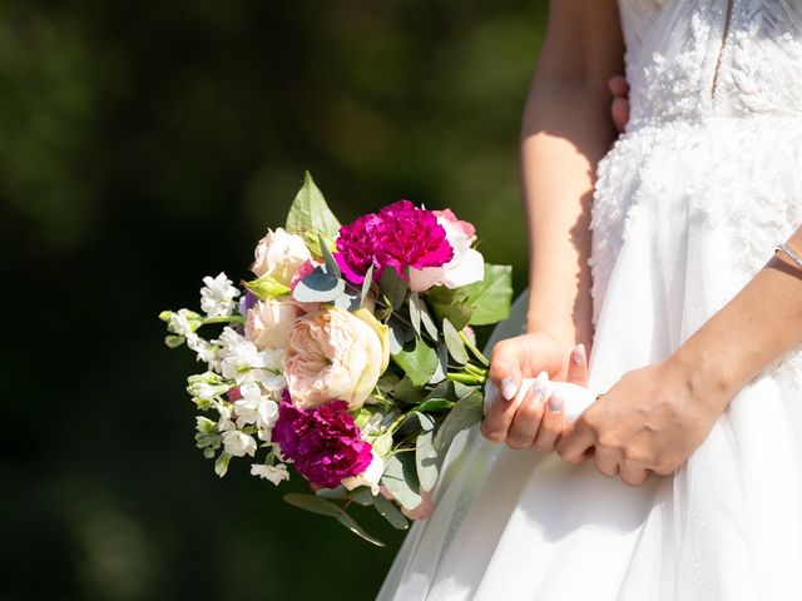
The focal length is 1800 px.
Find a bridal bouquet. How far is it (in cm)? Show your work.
Position in the image: (345, 353)
Endpoints: (224, 473), (470, 226)
Size in pixels = sqrt((470 - 224)**2 + (473 - 226)**2) = 349 px
True size ~ 21.8 cm
Distance from the camera = focal length * true size / size in pixels = 1800 * 21.8 / 349 = 112.4 cm
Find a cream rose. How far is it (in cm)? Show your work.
Position in the image: (336, 357)
Endpoints: (290, 388), (386, 326)
Size in pixels = sqrt((386 - 290)**2 + (388 - 326)**2) = 114 px
True size ~ 7.0 cm
Distance from the camera = focal length * true size / size in pixels = 1800 * 7.0 / 114 = 110.5 cm
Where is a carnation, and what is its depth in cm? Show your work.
Position in the image: (392, 242)
Endpoints: (335, 254), (445, 233)
Size in pixels = sqrt((445 - 335)**2 + (254 - 233)**2) = 112 px
True size ~ 6.9 cm
Distance from the camera = focal length * true size / size in pixels = 1800 * 6.9 / 112 = 110.9 cm
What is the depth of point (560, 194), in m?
1.230
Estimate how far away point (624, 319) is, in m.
1.127
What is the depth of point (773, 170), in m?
1.101
